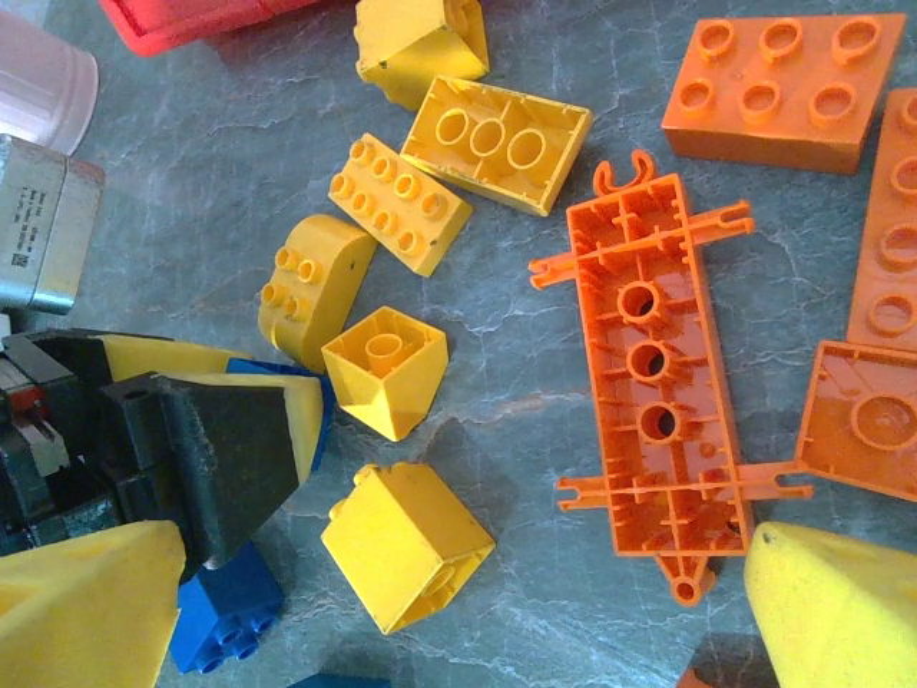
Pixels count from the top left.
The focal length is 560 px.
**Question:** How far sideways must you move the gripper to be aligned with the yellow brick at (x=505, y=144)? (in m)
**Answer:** Right: 0.013 metres

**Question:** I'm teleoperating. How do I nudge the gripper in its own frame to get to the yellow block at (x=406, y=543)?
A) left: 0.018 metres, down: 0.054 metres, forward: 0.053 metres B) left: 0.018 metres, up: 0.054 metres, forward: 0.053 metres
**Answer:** A

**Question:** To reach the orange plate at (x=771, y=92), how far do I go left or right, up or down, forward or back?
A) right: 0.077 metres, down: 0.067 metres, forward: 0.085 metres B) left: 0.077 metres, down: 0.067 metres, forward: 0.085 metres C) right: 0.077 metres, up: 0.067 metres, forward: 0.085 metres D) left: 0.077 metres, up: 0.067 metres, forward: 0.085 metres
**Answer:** C

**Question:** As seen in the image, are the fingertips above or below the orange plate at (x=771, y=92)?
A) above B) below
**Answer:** B

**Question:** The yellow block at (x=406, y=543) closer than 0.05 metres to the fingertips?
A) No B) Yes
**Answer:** A

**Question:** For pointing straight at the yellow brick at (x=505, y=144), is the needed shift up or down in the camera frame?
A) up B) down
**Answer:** A

